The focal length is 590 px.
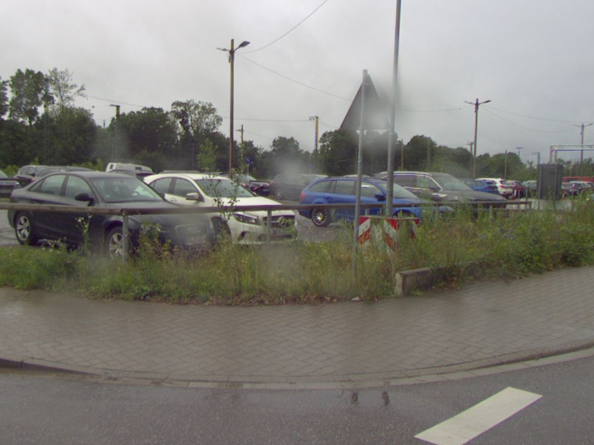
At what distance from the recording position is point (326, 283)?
776 cm

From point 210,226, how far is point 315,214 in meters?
6.53

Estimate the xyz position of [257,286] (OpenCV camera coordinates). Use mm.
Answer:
(-531, 792, 7630)

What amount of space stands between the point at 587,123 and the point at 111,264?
8001 centimetres

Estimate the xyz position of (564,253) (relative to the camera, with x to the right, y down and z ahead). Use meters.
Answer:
(4.66, 0.51, 11.29)

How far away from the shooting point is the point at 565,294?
28.5ft

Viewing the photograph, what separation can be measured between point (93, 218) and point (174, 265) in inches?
91.0

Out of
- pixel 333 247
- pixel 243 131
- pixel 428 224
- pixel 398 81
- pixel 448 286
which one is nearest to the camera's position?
pixel 448 286

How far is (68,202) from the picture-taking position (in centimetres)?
972

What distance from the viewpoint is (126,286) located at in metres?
7.29

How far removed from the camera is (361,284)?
320 inches

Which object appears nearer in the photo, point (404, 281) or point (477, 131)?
point (404, 281)

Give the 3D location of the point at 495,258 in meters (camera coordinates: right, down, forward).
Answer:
(3.12, 0.54, 10.03)

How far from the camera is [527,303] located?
7.90 metres

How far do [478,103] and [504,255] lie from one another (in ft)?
155

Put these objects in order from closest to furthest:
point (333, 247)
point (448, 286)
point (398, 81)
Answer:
point (448, 286), point (333, 247), point (398, 81)

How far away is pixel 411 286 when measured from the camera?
807 centimetres

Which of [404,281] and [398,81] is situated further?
[398,81]

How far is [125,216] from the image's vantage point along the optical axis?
805 cm

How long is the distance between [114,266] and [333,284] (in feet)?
9.61

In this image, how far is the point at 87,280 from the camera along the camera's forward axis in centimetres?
742

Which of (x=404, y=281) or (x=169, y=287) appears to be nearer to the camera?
(x=169, y=287)

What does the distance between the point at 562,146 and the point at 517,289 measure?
28.6 meters
